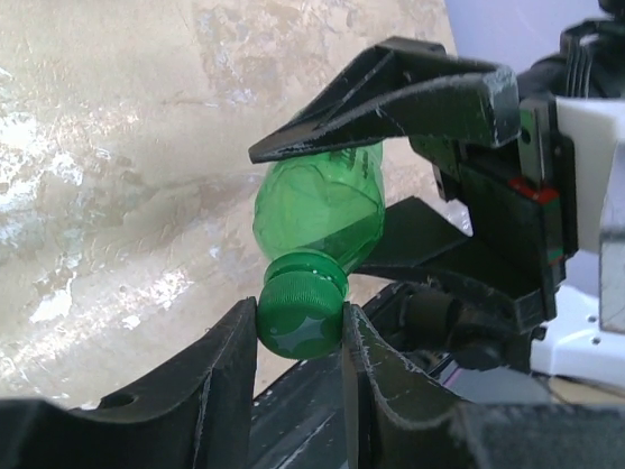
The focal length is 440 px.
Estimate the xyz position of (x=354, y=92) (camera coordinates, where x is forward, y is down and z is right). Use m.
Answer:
(0.190, -0.062, 0.018)

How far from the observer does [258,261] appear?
361 mm

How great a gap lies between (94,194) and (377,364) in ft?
0.81

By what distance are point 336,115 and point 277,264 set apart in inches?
3.03

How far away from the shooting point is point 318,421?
0.39m

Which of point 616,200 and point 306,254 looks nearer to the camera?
point 616,200

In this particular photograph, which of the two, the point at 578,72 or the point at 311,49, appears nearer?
the point at 578,72

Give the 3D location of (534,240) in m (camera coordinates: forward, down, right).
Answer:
(0.158, 0.002, 0.082)

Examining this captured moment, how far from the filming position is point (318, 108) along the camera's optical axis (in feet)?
0.67

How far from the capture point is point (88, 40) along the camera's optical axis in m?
0.28

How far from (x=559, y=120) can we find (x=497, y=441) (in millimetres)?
138

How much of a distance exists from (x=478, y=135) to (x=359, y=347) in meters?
0.08

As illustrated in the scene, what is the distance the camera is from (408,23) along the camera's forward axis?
515 millimetres

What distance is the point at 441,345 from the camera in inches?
16.62

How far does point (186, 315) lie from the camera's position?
0.32 metres

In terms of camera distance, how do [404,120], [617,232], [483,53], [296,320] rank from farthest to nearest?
1. [483,53]
2. [404,120]
3. [296,320]
4. [617,232]

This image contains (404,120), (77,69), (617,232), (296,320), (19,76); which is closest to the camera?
(617,232)

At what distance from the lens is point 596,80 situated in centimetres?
16.9

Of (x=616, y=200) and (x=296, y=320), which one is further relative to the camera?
(x=296, y=320)

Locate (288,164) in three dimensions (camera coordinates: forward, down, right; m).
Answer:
(0.190, -0.030, -0.010)

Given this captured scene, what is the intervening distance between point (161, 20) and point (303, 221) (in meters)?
0.23

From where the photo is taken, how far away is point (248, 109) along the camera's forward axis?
14.17 inches

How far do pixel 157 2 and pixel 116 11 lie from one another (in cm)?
3.3
